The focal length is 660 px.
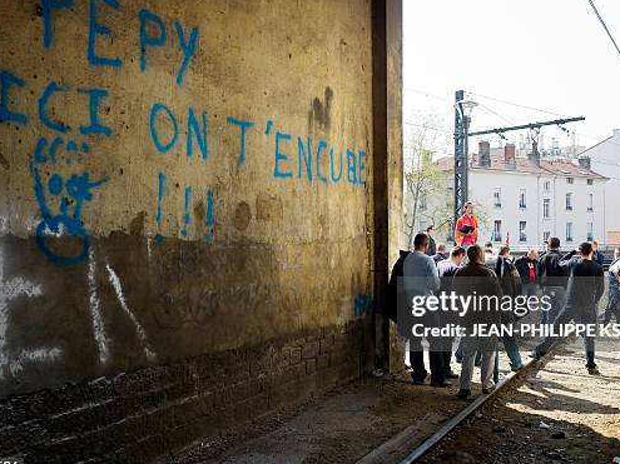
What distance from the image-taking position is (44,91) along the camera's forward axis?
175 inches

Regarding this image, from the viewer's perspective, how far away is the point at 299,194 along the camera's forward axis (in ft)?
24.6

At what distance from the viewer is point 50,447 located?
4485mm

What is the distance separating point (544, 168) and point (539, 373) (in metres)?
48.2

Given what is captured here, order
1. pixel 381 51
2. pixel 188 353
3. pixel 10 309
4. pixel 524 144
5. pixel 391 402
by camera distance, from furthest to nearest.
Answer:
1. pixel 524 144
2. pixel 381 51
3. pixel 391 402
4. pixel 188 353
5. pixel 10 309

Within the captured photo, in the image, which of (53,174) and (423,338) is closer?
(53,174)

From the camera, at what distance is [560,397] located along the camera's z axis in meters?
8.47

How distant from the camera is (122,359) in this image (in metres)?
5.07

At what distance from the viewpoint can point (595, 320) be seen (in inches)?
392

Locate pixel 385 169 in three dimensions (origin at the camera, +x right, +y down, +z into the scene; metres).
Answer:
(1.06, -0.88, 9.24)

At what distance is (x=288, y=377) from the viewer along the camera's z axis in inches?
287

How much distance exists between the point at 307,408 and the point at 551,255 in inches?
281

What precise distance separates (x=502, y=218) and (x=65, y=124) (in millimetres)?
50100

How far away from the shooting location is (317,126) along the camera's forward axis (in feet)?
25.7

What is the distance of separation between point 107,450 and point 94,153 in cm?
221

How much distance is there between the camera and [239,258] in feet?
21.0

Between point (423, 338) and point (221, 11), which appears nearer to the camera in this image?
point (221, 11)

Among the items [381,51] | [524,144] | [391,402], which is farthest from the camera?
[524,144]

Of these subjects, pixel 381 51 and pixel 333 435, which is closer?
pixel 333 435

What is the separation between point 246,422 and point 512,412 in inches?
129

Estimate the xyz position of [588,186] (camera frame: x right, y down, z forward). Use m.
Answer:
(24.88, -4.03, 58.19)

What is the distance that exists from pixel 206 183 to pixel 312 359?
2.81 metres

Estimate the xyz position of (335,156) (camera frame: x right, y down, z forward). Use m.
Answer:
(0.32, -0.95, 8.30)
